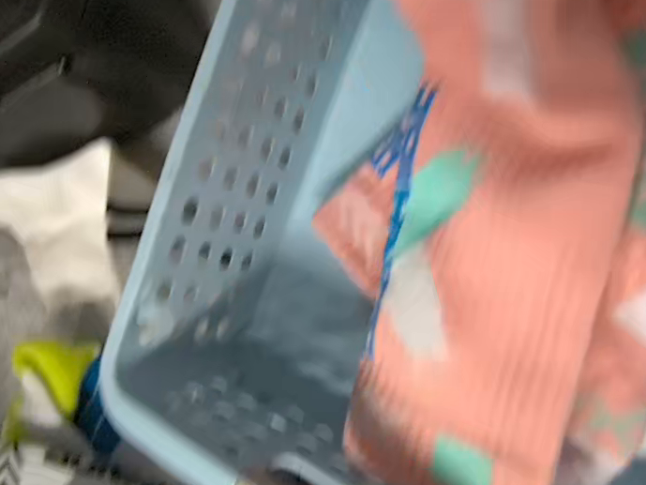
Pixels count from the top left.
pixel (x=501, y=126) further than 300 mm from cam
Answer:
No
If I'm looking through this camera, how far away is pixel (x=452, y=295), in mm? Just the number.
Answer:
204
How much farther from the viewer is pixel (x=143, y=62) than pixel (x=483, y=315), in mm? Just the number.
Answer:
62
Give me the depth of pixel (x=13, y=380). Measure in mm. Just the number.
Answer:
348
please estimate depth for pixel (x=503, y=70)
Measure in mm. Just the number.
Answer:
187
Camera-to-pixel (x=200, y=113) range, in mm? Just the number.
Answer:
214
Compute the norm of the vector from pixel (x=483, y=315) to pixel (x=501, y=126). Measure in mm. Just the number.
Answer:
54
